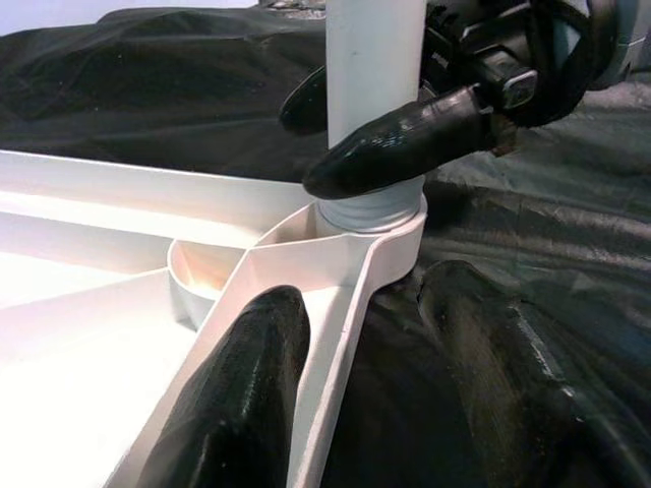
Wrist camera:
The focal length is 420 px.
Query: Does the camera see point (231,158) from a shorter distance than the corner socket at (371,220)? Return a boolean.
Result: false
